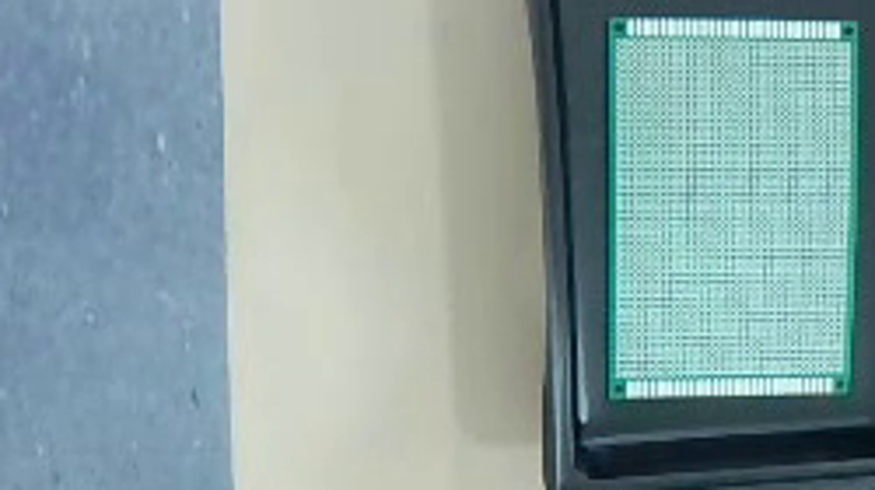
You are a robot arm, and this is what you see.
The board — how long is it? 12.0 centimeters
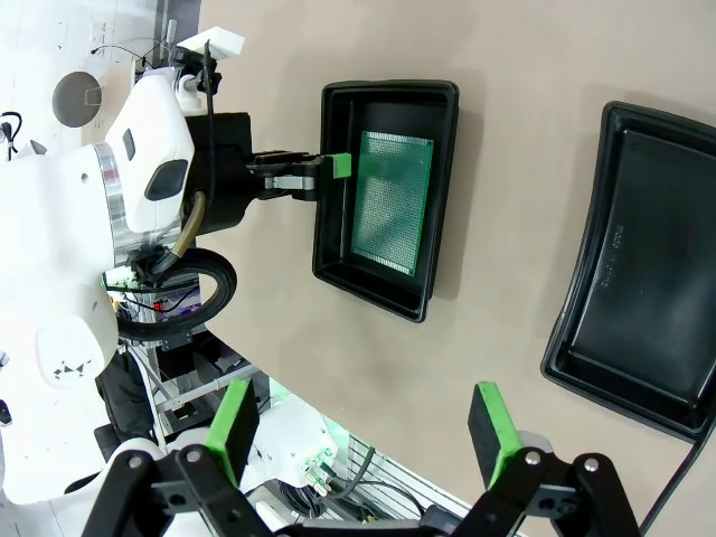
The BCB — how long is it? 11.9 centimeters
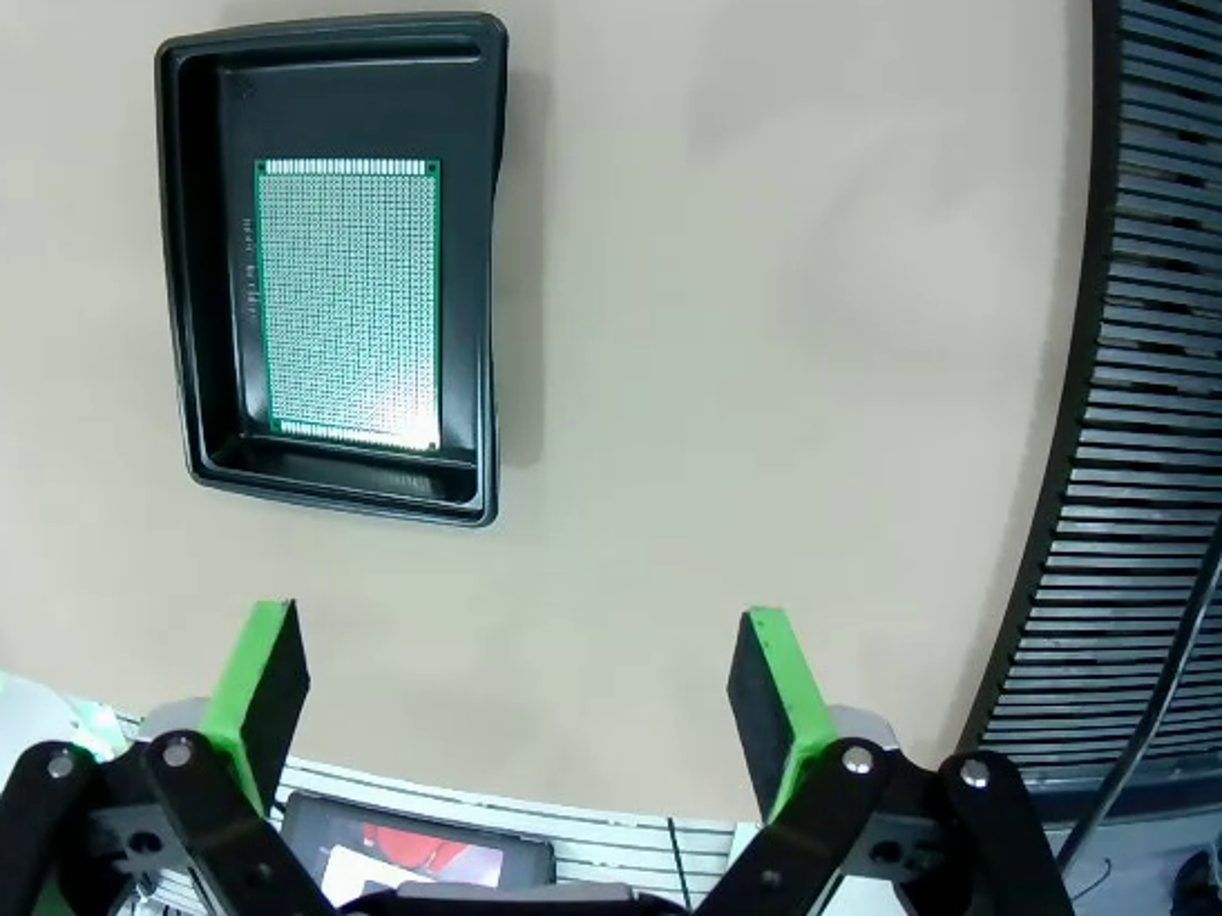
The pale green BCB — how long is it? 12.1 centimeters
